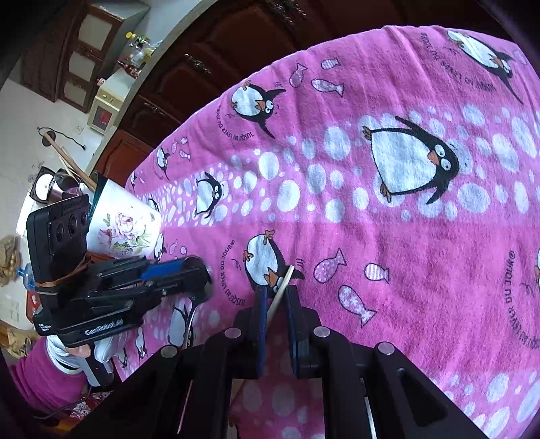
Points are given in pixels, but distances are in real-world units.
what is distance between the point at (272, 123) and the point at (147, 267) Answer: 6.7 in
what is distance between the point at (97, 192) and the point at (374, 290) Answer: 12.5 in
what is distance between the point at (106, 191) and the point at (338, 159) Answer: 11.3 in
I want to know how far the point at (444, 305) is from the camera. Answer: 2.6 in
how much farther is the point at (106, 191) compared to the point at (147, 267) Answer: 1.5 in
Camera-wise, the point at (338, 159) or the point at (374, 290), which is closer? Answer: The point at (374, 290)
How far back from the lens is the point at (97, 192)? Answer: 7.9 in
